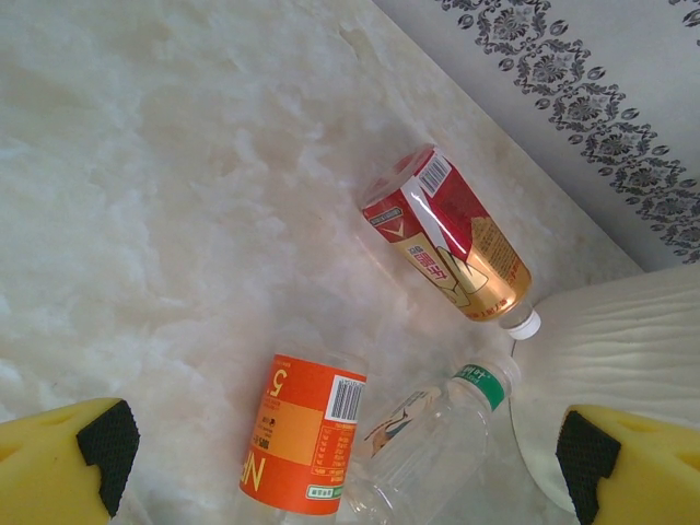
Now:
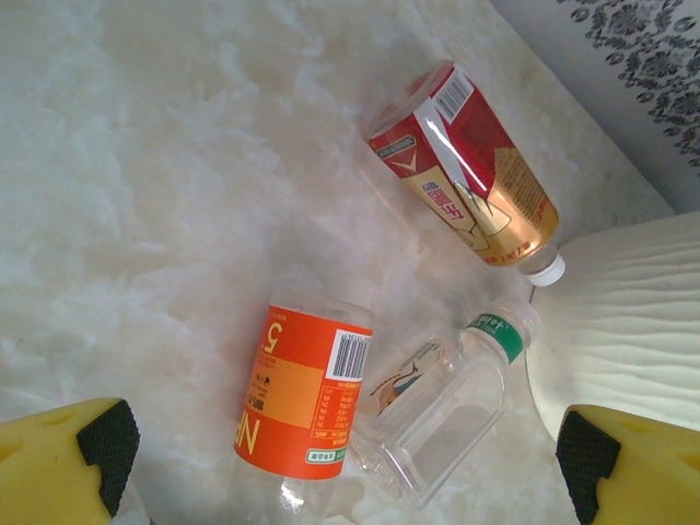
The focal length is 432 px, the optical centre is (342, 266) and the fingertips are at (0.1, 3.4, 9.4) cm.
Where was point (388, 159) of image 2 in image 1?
[379, 226]
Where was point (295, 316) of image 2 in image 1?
[298, 363]
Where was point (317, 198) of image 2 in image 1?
[317, 260]
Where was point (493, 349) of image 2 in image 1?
[477, 397]
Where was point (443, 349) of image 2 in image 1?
[430, 397]
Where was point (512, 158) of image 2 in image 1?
[487, 225]
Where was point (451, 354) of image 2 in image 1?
[437, 402]
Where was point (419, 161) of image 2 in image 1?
[406, 228]
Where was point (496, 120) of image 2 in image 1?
[471, 194]
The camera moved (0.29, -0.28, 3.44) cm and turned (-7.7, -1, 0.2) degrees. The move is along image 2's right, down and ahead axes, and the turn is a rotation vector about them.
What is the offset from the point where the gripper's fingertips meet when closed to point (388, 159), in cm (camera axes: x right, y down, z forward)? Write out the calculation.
Same point in image 1: (379, 226)
Lens distortion: small
With the camera's turn undone = (379, 226) rotated by (7.7, 1, -0.2) degrees = (387, 166)
Parallax in y = 166 − 159 = 7 px, too small to triangulate
Depth ≈ 29.1 cm
Right of the camera = (x − centre x) × depth ÷ focal length = (388 − 342) × 29.1 ÷ 432 = 3.1 cm
Down from the camera = (y − centre y) × depth ÷ focal length = (159 − 266) × 29.1 ÷ 432 = -7.2 cm
Offset = (right, down, depth) − fingertips = (3.1, -7.2, 29.1) − (0.1, 3.4, 9.4) = (3.0, -10.6, 19.7) cm
Is that point where the fingertips would close? no
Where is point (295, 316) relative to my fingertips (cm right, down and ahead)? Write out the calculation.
Same point in image 1: (298, 363)
Lens distortion: small, but there's too little parallax to triangulate reliably
Depth ≈ 21.1 cm
Right of the camera = (x − centre x) × depth ÷ focal length = (295 − 342) × 21.1 ÷ 432 = -2.3 cm
Down from the camera = (y − centre y) × depth ÷ focal length = (316 − 266) × 21.1 ÷ 432 = 2.4 cm
Offset = (right, down, depth) − fingertips = (-2.3, 2.4, 21.1) − (0.1, 3.4, 9.4) = (-2.4, -1.0, 11.7) cm
Is that point where the fingertips would close? no
